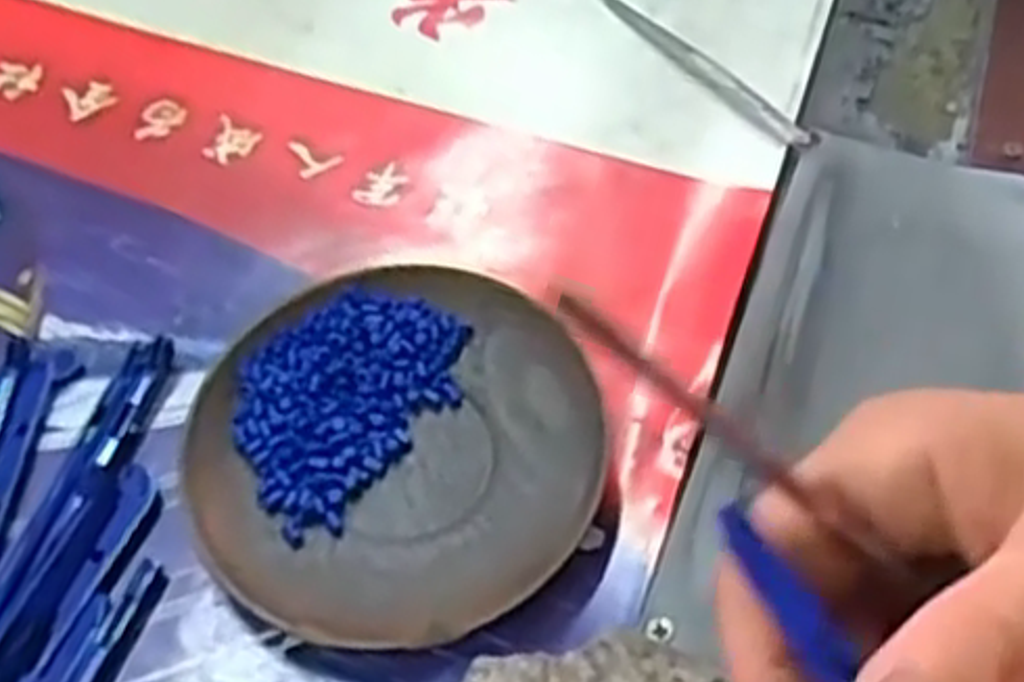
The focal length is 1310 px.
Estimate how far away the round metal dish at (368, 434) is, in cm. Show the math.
Edges: (178, 463), (610, 461)
Physical span ≈ 12.3 cm
Span in the image = √((610 − 178)² + (463 − 461)²) = 432 px
Depth = focal length × physical span / span in the image = 1310 × 12.3 / 432 = 37.3 cm
